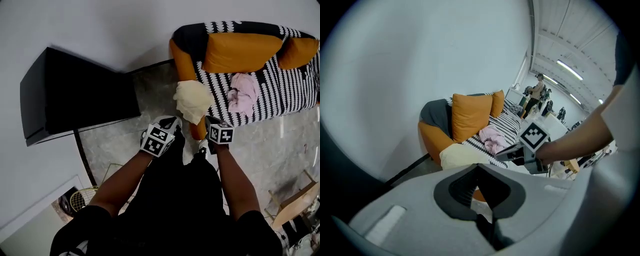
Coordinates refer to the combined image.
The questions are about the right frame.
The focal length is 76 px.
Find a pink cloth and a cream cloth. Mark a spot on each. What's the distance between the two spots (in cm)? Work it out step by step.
Pink cloth: pixel (492, 138), depth ≈ 60.2 cm
Cream cloth: pixel (462, 156), depth ≈ 32.4 cm
Gap across the image ≈ 19.0 cm
Depth gap = 60.2 - 32.4 = 27.8 cm
Total distance = sqrt(gap across the image^2 + depth gap^2) = sqrt(19.0^2 + 27.8^2) = 33.7 cm
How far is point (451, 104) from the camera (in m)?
0.54
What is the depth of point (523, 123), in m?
2.28
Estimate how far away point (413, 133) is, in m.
0.45
